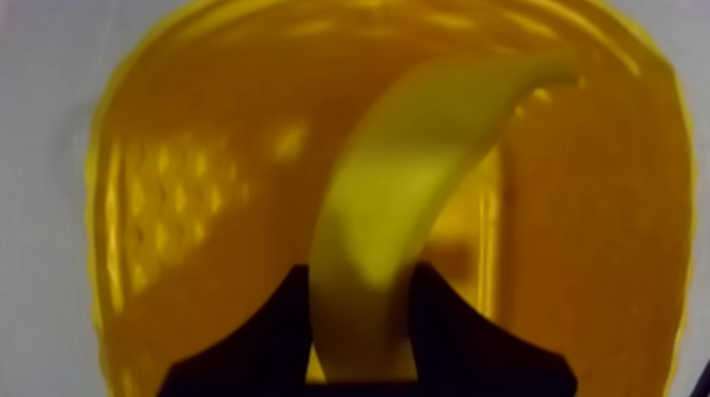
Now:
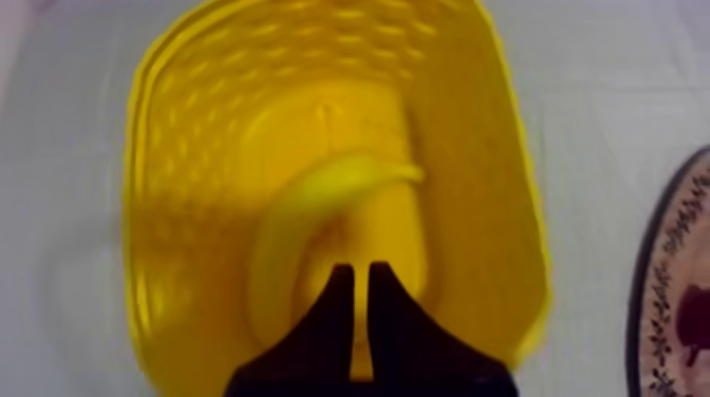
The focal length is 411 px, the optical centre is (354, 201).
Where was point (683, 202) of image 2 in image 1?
out of view
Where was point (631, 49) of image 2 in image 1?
out of view
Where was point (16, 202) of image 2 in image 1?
[1, 178]
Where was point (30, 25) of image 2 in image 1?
out of view
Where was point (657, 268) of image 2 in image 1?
out of view
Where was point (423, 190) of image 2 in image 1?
[502, 261]
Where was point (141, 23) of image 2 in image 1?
out of view
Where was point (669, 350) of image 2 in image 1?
out of view
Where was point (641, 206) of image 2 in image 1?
out of view
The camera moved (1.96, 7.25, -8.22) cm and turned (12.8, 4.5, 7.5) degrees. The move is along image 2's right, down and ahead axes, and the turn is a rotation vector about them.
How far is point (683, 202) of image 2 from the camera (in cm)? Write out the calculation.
In image 1: out of view, so can't triangulate
Estimated depth ≈ 24.5 cm
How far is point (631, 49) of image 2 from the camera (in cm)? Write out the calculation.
In image 1: out of view, so can't triangulate
Estimated depth ≈ 28.6 cm
